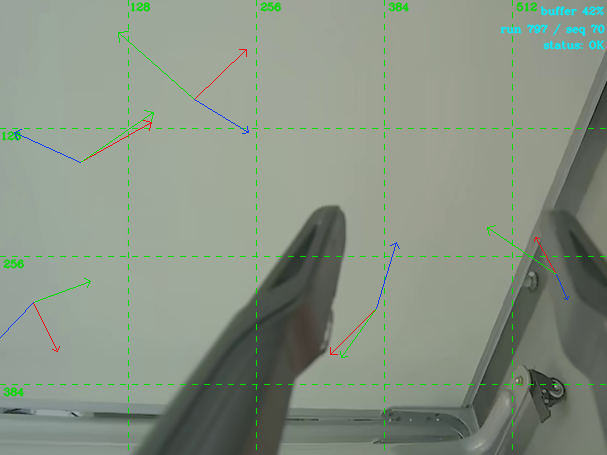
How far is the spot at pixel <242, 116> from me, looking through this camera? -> 0.673 meters
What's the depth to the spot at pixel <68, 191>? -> 0.725 meters
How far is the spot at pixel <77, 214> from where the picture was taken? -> 0.744 meters
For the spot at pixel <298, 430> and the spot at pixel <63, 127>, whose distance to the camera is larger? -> the spot at pixel <298, 430>
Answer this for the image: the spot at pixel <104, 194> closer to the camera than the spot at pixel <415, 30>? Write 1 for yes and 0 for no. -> 0
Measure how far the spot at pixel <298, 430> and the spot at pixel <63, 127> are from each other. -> 0.598 meters
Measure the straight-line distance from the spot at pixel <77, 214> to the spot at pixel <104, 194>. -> 0.049 meters
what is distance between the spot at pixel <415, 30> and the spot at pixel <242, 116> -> 0.252 meters
